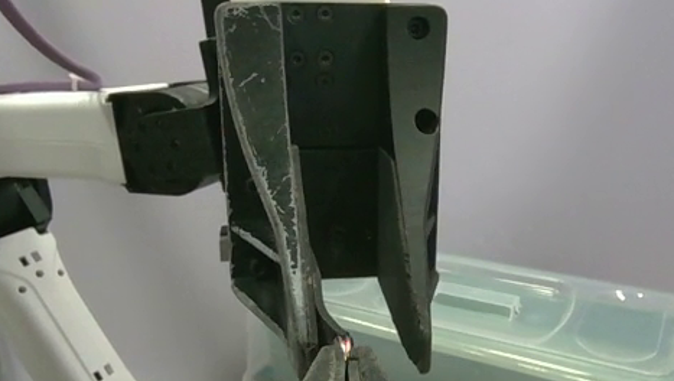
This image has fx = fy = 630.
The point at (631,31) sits 28.5 in from the camera.
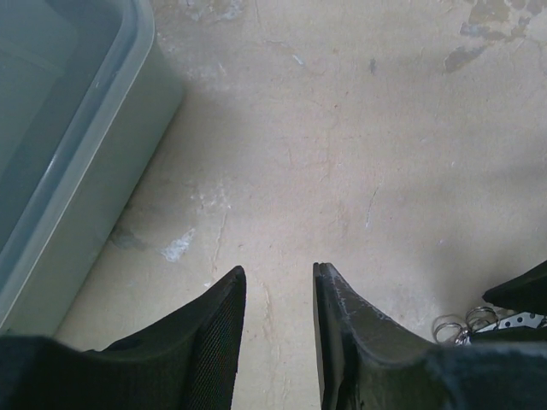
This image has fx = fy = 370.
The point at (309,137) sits 10.3 in from the camera.
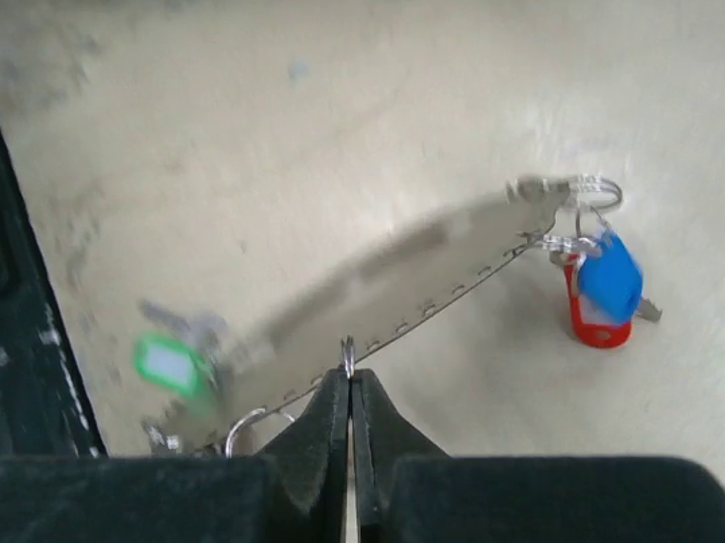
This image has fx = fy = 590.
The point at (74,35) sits 15.0 in from the camera.
